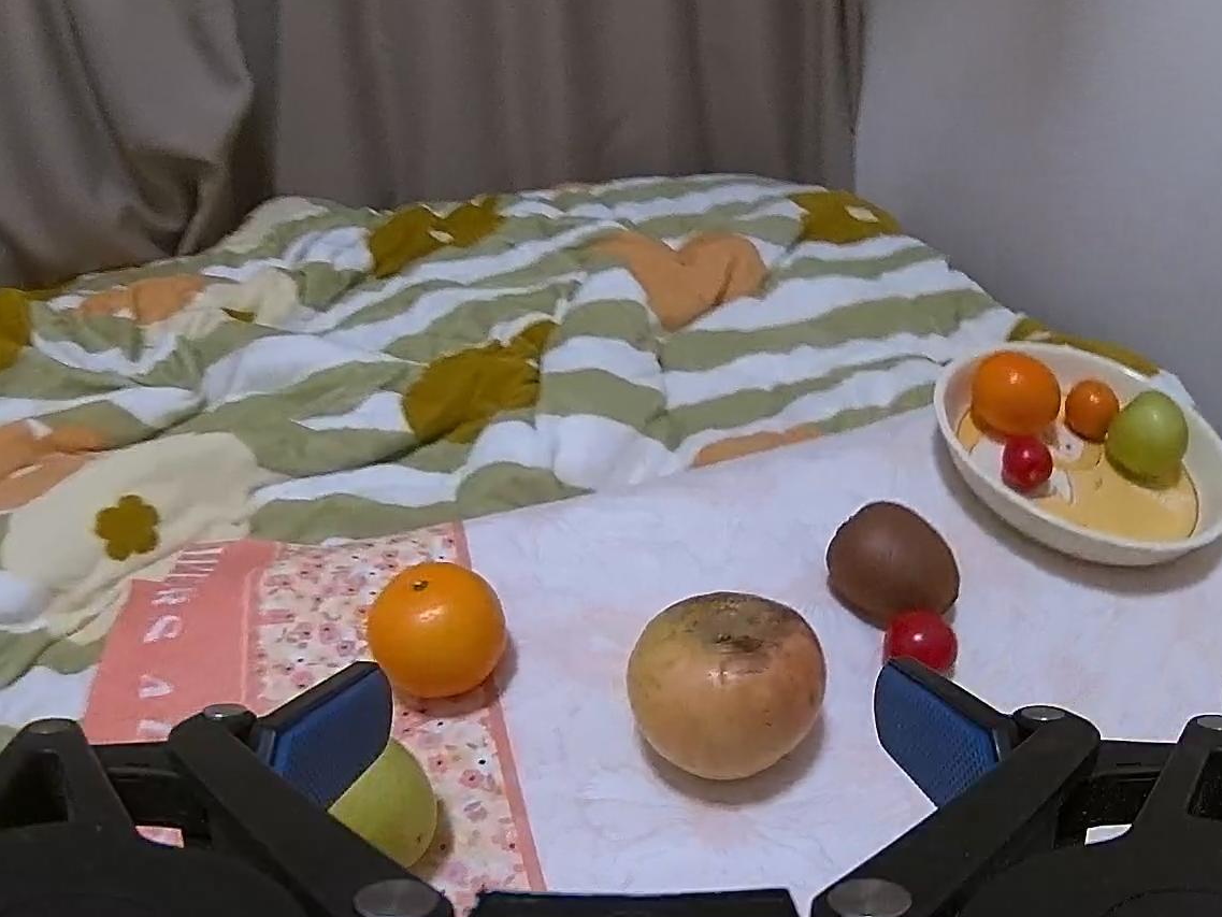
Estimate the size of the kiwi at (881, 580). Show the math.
True size ≈ 5.3 cm
Opposite edges: (852, 610), (933, 528)
Size in pixels = √((933 − 852)² + (610 − 528)²) = 115 px
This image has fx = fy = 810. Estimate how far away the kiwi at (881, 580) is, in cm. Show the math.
Depth = focal length × true size ÷ size in pixels = 810 × 5.3 ÷ 115 = 37.3 cm
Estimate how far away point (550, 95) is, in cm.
131.8
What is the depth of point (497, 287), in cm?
102.0
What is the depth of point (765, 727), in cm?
26.4
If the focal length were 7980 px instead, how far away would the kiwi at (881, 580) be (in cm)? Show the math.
Depth = focal length × true size ÷ size in pixels = 7980 × 5.3 ÷ 115 = 367.8 cm
